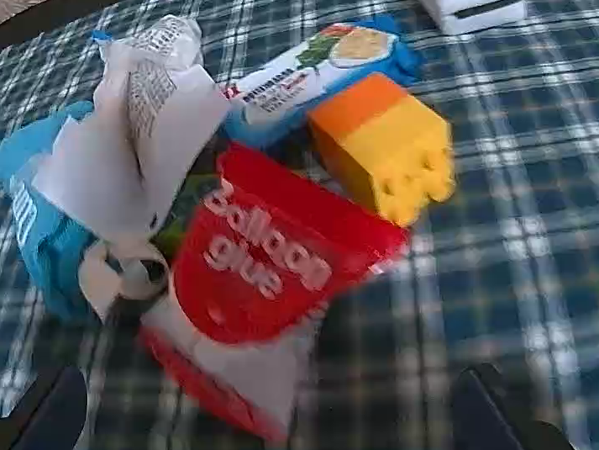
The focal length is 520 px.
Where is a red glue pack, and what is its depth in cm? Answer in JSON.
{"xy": [273, 247], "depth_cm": 14.7}
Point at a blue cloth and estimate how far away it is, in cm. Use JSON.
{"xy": [54, 243], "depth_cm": 17.6}
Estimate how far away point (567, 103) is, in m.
0.182
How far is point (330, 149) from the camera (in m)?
0.173
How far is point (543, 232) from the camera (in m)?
0.154
